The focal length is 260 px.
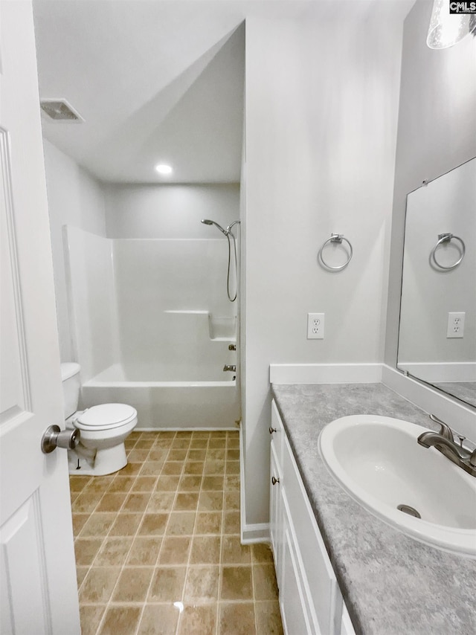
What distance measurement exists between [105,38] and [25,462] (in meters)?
1.73

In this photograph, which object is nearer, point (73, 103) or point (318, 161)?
point (318, 161)

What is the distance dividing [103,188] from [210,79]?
1.99 m

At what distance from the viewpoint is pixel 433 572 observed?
43 centimetres

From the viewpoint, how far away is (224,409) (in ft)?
7.97

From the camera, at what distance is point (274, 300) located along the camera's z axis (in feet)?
4.05

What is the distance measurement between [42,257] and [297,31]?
1.39 meters

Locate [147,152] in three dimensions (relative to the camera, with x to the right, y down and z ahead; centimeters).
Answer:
(-77, -141, 221)

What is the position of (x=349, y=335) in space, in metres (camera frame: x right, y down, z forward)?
(0.55, 0.09, 1.27)

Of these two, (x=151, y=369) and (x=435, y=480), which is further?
(x=151, y=369)

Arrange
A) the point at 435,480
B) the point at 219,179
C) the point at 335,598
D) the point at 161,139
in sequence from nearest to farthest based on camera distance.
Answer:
the point at 335,598 < the point at 435,480 < the point at 161,139 < the point at 219,179

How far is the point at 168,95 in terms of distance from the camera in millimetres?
1559

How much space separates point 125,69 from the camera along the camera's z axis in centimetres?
137

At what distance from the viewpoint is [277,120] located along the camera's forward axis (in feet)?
3.76

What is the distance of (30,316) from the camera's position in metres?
0.60

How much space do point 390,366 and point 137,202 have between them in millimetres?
2984

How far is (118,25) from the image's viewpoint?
1.13 m

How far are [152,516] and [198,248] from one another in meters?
2.45

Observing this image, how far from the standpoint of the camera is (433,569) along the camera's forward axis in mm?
430

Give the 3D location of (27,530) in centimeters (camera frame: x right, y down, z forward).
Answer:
(-49, 50, 60)

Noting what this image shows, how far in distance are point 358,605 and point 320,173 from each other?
1.36 metres

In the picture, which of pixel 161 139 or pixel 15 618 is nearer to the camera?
pixel 15 618

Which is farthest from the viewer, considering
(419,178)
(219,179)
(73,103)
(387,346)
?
(219,179)
